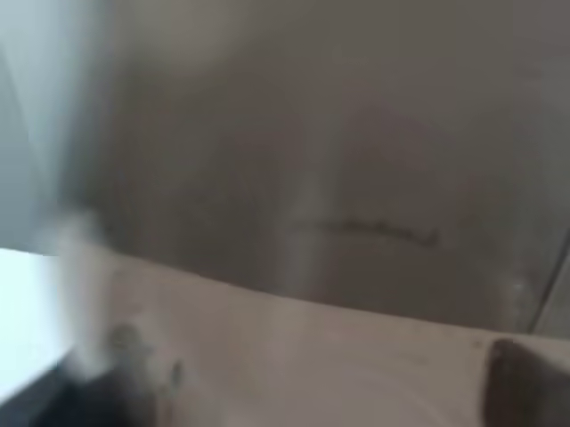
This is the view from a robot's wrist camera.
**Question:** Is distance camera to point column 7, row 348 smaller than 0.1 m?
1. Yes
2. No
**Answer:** 2

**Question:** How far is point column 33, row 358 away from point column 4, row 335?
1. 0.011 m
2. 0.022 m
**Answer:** 2

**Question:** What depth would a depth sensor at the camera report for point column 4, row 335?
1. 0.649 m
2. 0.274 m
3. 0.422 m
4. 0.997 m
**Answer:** 2

